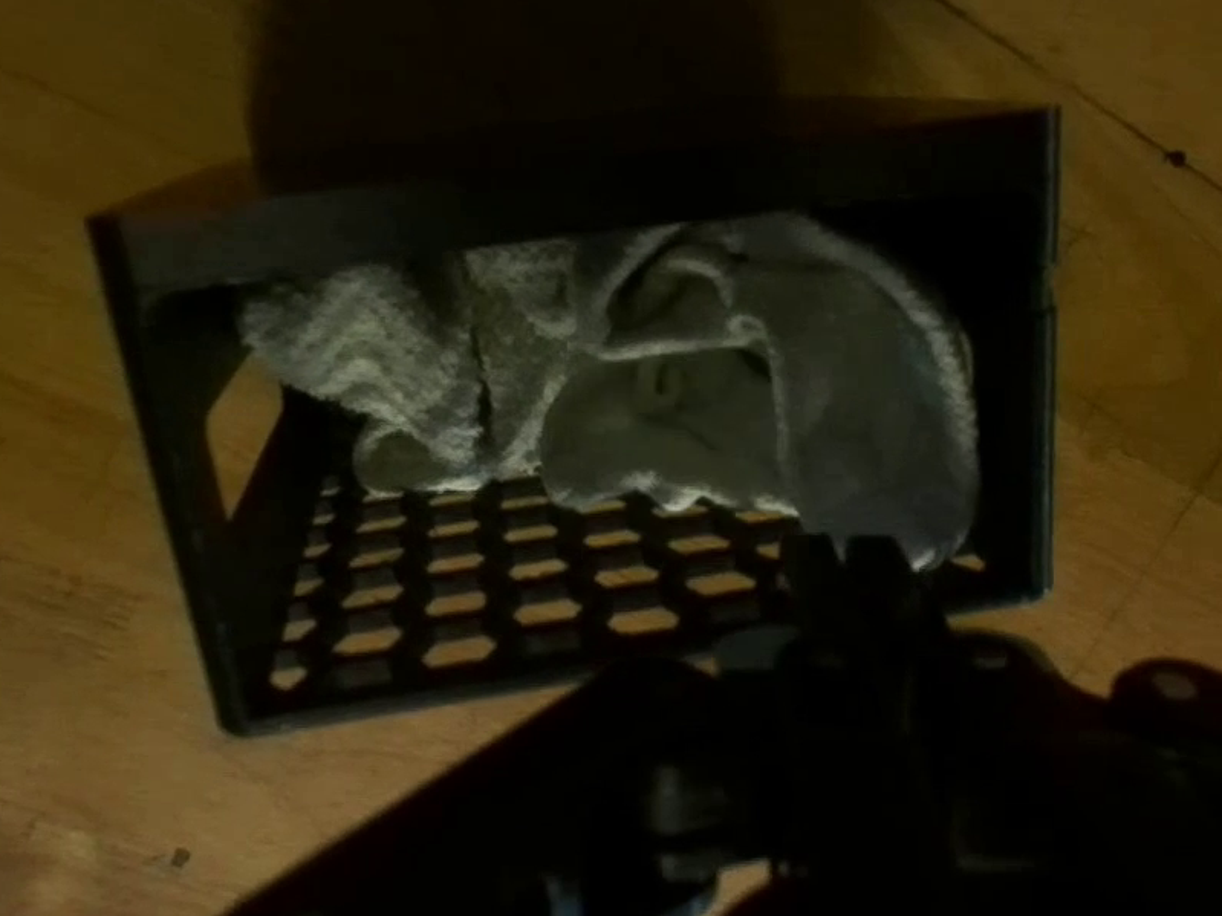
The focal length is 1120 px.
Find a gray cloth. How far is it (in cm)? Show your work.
Position in the image: (877, 406)
Edges: (242, 305), (976, 408)
Size in the image = √((976 - 242)² + (408 - 305)²) = 741 px
Actual size ≈ 12.4 cm
Distance from the camera = focal length · actual size / size in the image = 1120 · 12.4 / 741 = 18.7 cm
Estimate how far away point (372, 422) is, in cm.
23.4
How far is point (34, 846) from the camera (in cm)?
31.5
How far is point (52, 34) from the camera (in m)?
0.252
